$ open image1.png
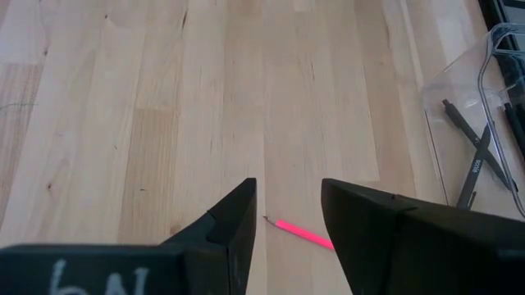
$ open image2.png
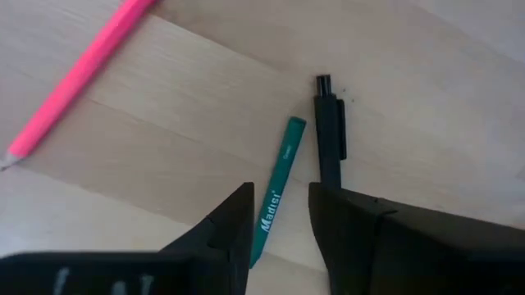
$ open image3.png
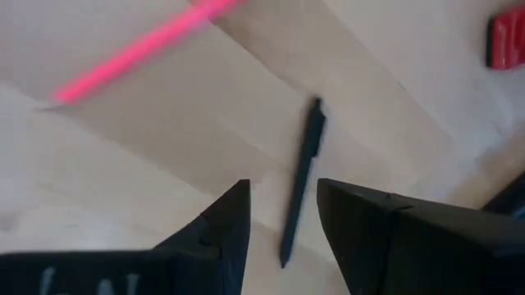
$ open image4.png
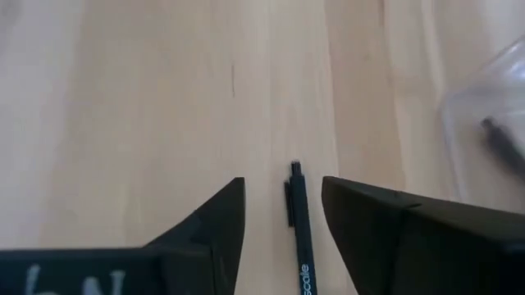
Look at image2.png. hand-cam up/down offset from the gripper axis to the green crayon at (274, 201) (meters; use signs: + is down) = 0.02
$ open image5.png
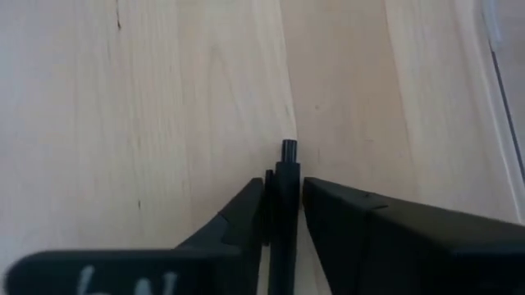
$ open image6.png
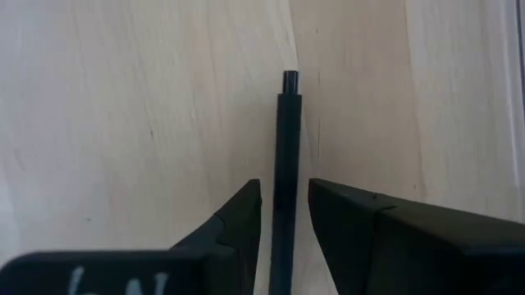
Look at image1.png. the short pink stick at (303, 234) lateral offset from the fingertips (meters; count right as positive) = 0.04
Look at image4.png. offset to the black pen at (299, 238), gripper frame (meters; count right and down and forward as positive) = 0.02, 0.06, 0.05
